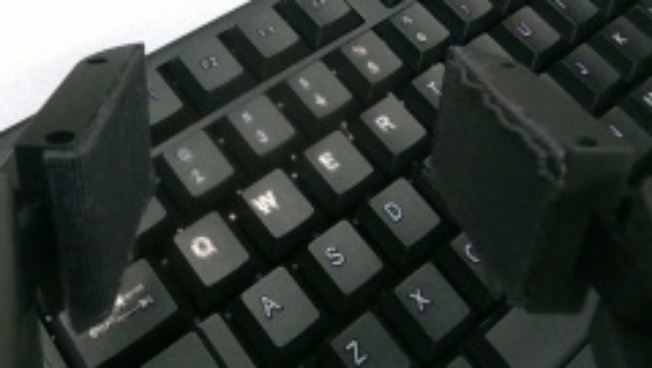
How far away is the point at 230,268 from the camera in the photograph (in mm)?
130

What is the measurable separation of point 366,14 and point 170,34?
6.0 cm

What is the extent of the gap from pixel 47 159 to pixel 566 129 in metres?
0.069

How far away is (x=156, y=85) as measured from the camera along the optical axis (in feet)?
0.476

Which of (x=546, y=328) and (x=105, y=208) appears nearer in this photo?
(x=105, y=208)

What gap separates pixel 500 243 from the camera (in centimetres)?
9.3

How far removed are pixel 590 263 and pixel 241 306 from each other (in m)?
0.071

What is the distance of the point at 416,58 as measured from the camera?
0.547 feet

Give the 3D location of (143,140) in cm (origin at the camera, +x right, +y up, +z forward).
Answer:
(-3.3, 0.8, 10.2)

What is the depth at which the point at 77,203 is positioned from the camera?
0.246 ft

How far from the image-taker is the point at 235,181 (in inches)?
5.53

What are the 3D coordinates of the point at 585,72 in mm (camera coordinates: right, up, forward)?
(72, 32, 175)

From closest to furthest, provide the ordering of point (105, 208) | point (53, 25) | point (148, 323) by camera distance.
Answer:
point (105, 208)
point (148, 323)
point (53, 25)

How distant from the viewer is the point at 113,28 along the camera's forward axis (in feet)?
0.568

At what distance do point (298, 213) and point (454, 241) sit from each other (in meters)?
0.037

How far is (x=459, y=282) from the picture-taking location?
14.1 cm

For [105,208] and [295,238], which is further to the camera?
[295,238]

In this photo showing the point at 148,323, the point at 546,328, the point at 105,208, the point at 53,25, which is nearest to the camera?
the point at 105,208

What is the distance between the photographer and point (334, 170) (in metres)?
0.145

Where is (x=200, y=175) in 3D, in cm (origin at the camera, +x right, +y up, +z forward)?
(-3.0, 0.2, 13.7)

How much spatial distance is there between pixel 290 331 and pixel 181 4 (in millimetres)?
111

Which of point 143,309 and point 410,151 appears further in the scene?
point 410,151
